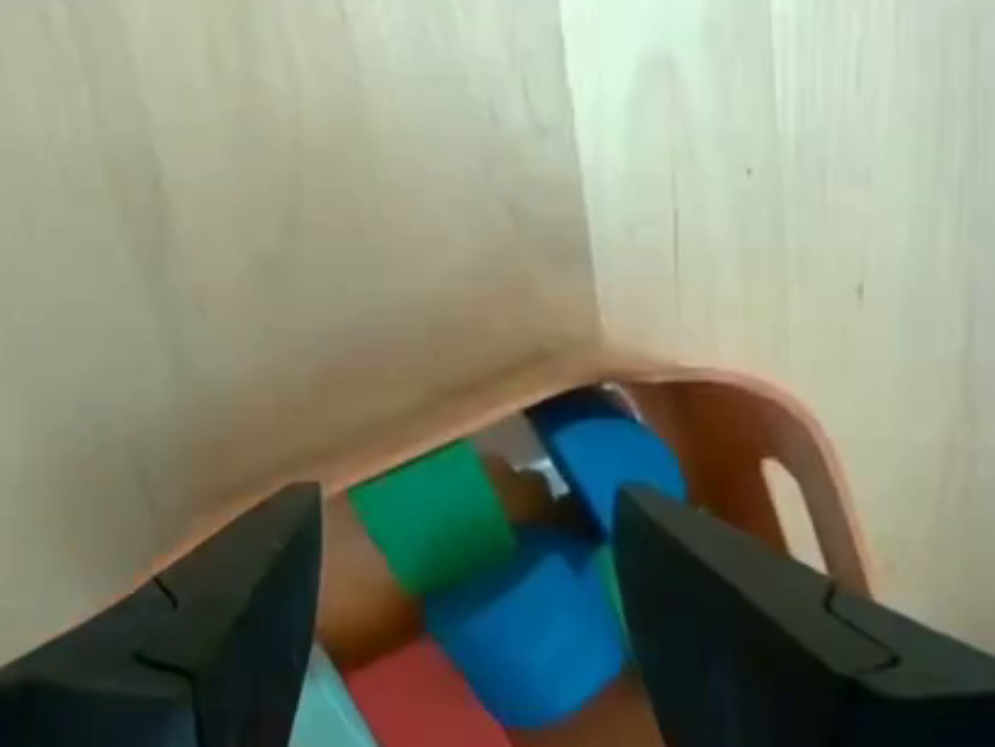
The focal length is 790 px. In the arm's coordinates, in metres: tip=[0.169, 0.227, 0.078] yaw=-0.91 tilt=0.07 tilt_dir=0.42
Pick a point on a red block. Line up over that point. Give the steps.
Red block: pixel (439, 733)
Spot straight below the gripper: (428, 345)
Gap right in the image ≈ 0.004 m
Gap up in the image ≈ -0.093 m
Image right, in the arm's axes = (cos(yaw), sin(yaw)) = (cos(-0.91), sin(-0.91)) = (0.614, -0.790)
Image up, in the arm's axes = (-sin(yaw), cos(yaw)) = (0.790, 0.614)
Move = gap right × image right + gap up × image up = 0.004 × (0.614, -0.790) + (-0.093) × (0.790, 0.614) = (-0.071, -0.060) m
New position = tip + move = (0.169, 0.227) + (-0.071, -0.060) = (0.098, 0.167) m
Distance to move = √((-0.071)² + (-0.060)²) = 0.093 m
Already lined up (within 0.02 m)? 0.093 ≥ 0.02, so no
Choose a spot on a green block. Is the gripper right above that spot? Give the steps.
Green block: pixel (431, 514)
Spot straight below the gripper: (428, 345)
Gap right in the image ≈ 0.000 m
Gap up in the image ≈ -0.032 m
Image right, in the arm's axes = (cos(yaw), sin(yaw)) = (cos(-0.91), sin(-0.91)) = (0.614, -0.790)
Image up, in the arm's axes = (-sin(yaw), cos(yaw)) = (0.790, 0.614)
Move = gap right × image right + gap up × image up = 0.000 × (0.614, -0.790) + (-0.032) × (0.790, 0.614) = (-0.025, -0.020) m
New position = tip + move = (0.169, 0.227) + (-0.025, -0.020) = (0.144, 0.207) m
Distance to move = √((-0.025)² + (-0.020)²) = 0.032 m
Lined up (within 0.02 m)? 0.032 ≥ 0.02, so no
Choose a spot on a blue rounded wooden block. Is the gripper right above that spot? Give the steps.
Blue rounded wooden block: pixel (524, 626)
Spot straight below the gripper: (428, 345)
Gap right in the image ≈ 0.019 m
Gap up in the image ≈ -0.052 m
Image right, in the arm's axes = (cos(yaw), sin(yaw)) = (cos(-0.91), sin(-0.91)) = (0.614, -0.790)
Image up, in the arm's axes = (-sin(yaw), cos(yaw)) = (0.790, 0.614)
Move = gap right × image right + gap up × image up = 0.019 × (0.614, -0.790) + (-0.052) × (0.790, 0.614) = (-0.029, -0.047) m
New position = tip + move = (0.169, 0.227) + (-0.029, -0.047) = (0.140, 0.180) m
Distance to move = √((-0.029)² + (-0.047)²) = 0.055 m
Lined up (within 0.02 m)? 0.055 ≥ 0.02, so no
